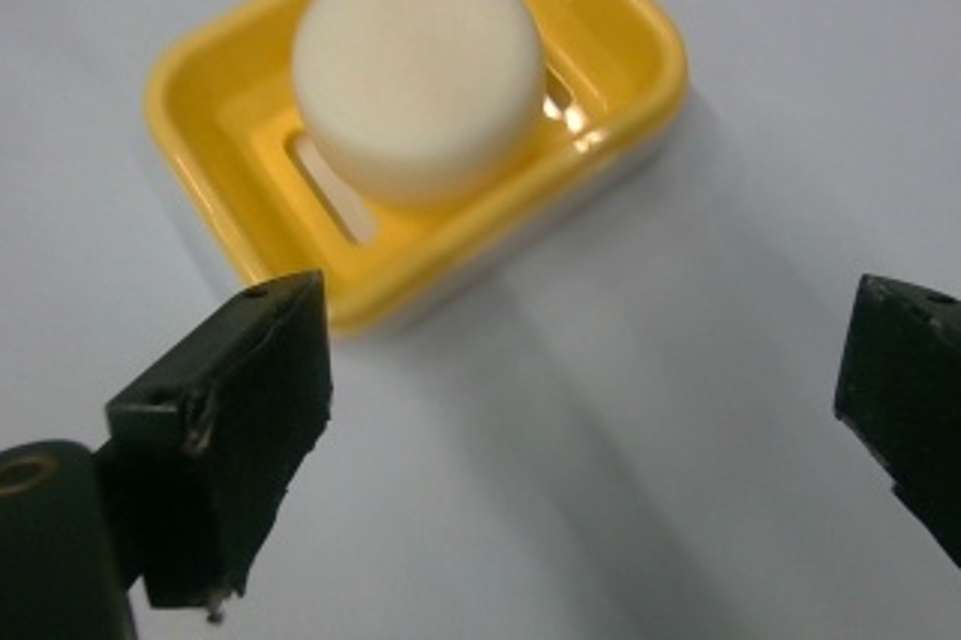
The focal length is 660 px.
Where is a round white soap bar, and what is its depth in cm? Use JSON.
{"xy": [418, 67], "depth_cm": 15.7}
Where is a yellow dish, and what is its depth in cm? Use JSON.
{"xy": [226, 121], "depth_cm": 18.8}
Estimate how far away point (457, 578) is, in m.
0.170
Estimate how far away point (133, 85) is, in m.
0.210
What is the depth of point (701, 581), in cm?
17.0
